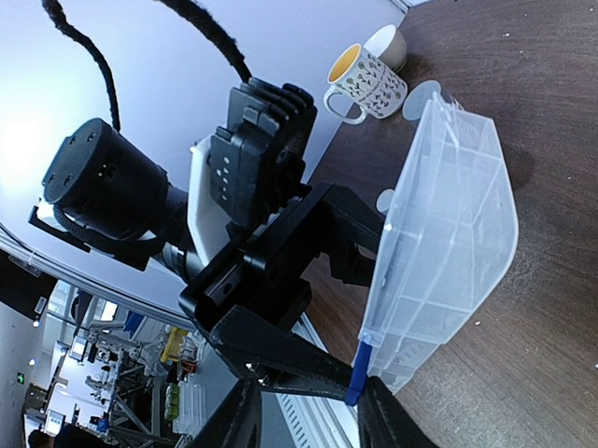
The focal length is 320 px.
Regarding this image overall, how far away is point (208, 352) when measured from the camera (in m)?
0.772

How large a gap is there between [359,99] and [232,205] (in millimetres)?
449

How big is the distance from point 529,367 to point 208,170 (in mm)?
269

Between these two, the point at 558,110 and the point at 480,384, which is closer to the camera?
the point at 480,384

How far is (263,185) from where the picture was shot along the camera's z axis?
0.109 m

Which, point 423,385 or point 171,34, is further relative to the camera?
point 171,34

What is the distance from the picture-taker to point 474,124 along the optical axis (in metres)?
0.080

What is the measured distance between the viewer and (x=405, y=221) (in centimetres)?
6.2

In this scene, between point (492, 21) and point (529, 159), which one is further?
point (492, 21)

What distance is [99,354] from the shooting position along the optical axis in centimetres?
329.1

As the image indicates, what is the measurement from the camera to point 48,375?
2686 millimetres

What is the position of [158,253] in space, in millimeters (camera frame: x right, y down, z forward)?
(-96, 21, 194)

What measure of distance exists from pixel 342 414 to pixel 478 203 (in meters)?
0.361

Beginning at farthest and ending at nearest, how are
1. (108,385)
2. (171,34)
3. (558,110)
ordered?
(108,385), (171,34), (558,110)

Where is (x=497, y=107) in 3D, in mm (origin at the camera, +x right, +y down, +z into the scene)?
(240, -141, 325)

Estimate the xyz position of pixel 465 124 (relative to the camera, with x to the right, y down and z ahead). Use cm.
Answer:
(4.6, -2.8, 7.9)

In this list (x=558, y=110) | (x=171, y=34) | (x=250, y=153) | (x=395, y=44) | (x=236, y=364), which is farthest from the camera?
(x=171, y=34)

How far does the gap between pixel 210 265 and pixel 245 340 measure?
4.4 centimetres

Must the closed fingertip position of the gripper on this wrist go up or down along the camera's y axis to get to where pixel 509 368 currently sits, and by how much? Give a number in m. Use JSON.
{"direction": "down", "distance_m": 0.068}

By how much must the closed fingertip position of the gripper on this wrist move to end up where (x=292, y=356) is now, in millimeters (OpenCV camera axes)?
(-6, -1, 27)

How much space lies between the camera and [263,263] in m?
0.148

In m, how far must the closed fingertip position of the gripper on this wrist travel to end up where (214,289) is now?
0.072

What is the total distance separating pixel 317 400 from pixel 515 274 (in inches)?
11.53

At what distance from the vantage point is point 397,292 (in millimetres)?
74

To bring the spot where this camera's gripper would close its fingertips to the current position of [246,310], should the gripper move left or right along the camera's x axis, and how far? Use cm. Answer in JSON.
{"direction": "left", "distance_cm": 2.6}

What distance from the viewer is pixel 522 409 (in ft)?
0.585

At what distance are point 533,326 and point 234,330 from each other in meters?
0.237
